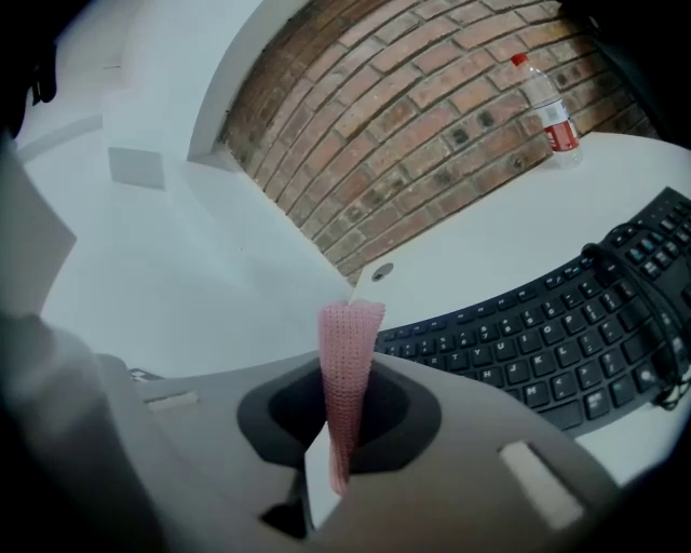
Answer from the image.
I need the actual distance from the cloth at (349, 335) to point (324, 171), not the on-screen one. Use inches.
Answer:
The 3D distance between the cloth at (349, 335) and point (324, 171) comes to 17.6 in.
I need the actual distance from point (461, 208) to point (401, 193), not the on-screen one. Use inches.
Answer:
The 3D distance between point (461, 208) and point (401, 193) comes to 6.1 in.
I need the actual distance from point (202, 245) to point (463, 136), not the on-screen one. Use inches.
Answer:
The 3D distance between point (202, 245) and point (463, 136) comes to 27.5 in.
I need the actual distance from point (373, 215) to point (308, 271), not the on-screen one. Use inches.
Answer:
The 3D distance between point (373, 215) and point (308, 271) comes to 10.2 in.
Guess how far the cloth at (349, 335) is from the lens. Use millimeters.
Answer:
From the lens, the cloth at (349, 335) is about 72 mm away.
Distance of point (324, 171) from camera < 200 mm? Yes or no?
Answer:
no
